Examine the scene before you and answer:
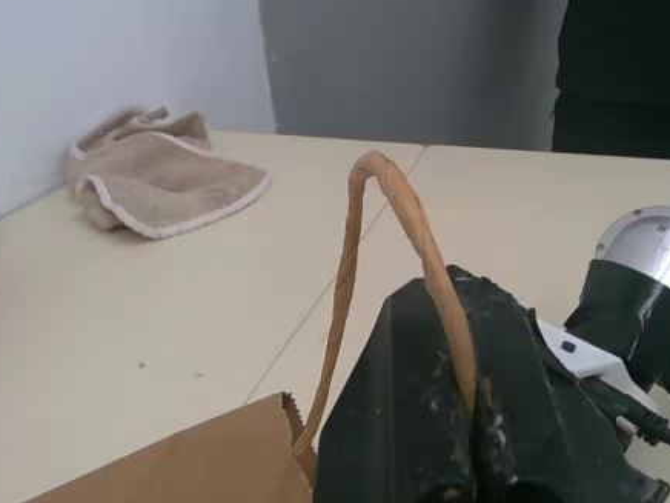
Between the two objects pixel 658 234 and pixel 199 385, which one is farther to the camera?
pixel 199 385

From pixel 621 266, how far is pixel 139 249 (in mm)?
479

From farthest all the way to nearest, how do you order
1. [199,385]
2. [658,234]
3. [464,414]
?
[199,385]
[658,234]
[464,414]

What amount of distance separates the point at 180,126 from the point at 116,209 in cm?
24.7

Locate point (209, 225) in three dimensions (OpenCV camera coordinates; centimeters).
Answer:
(-12.9, -2.7, 65.9)

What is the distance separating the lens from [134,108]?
88.7 cm

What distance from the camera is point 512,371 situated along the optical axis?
0.063 m

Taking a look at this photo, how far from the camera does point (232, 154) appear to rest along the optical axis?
84.7 cm

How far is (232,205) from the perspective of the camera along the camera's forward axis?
68.5cm

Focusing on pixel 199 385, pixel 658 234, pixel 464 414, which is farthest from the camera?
pixel 199 385

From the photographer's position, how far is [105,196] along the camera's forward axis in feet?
2.166

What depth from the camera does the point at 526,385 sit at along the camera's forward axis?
0.202ft

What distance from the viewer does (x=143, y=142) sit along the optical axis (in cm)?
76.1

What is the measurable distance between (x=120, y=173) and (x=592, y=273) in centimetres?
56.2

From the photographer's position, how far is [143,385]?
1.466 ft

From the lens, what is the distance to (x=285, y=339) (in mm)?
469

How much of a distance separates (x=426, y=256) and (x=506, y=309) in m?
0.012

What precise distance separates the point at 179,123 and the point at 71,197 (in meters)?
0.175

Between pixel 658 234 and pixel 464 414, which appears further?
pixel 658 234

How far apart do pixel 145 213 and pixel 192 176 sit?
10.4 centimetres

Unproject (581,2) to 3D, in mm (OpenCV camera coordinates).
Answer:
(375, -380, 895)

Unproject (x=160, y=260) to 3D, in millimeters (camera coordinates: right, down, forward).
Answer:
(-165, 9, 604)
